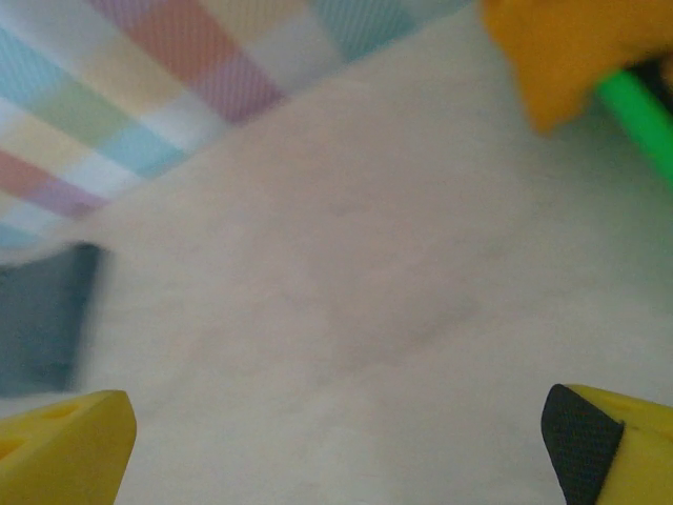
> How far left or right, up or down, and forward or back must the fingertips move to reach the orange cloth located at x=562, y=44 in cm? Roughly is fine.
right: 13 cm, up: 8 cm, forward: 20 cm
